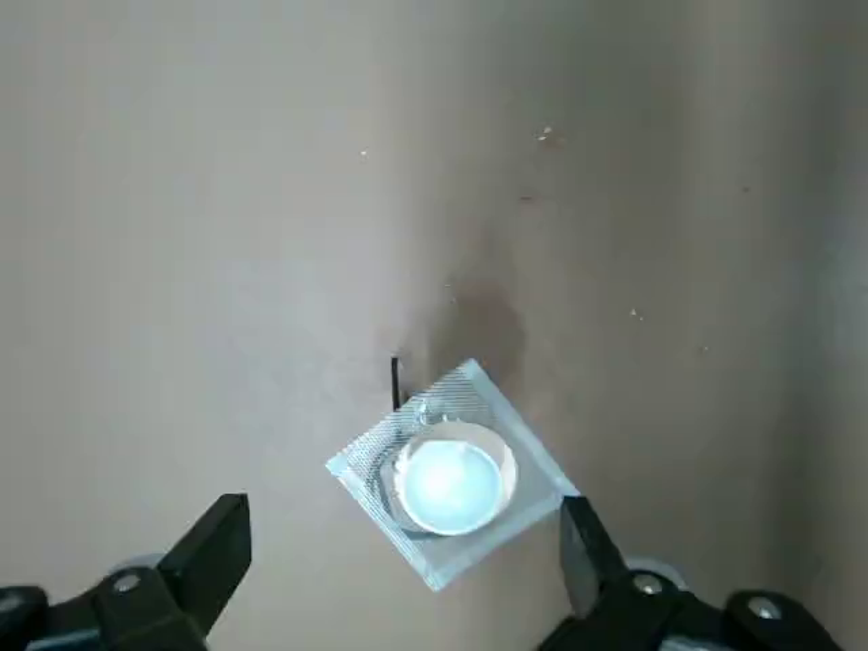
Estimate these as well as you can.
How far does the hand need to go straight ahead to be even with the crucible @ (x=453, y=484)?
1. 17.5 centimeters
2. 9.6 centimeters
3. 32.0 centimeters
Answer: 1
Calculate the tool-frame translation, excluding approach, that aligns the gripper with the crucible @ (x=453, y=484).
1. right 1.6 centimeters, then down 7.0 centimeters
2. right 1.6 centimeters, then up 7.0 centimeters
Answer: 1
